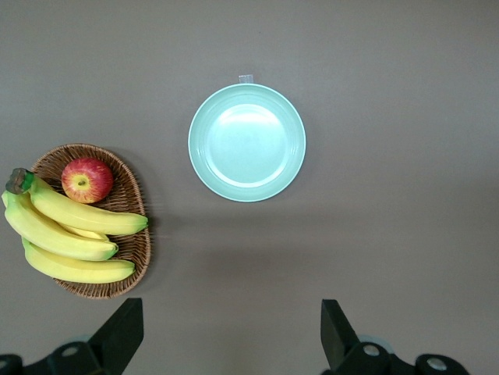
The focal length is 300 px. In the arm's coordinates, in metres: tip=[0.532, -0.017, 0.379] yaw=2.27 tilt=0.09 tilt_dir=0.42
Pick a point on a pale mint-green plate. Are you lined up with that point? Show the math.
Pale mint-green plate: at (246, 133)
Going straight down, the gripper lands at: (251, 190)
Offset right in the image ~ -0.006 m
Offset up in the image ~ 0.098 m
Image right, in the arm's axes = (cos(yaw), sin(yaw)) = (cos(2.27), sin(2.27)) = (-0.644, 0.765)
Image up, in the arm's axes = (-sin(yaw), cos(yaw)) = (-0.765, -0.644)
Move = offset right * image right + offset up * image up = -0.006 * (-0.644, 0.765) + 0.098 * (-0.765, -0.644) = (-0.071, -0.068) m
Goal = tip + move = (0.532, -0.017) + (-0.071, -0.068) = (0.461, -0.085) m
Length of the move = sqrt((-0.071)**2 + (-0.068)**2) = 0.098 m
Lined up (within 0.02 m)? 0.098 >= 0.02, so no
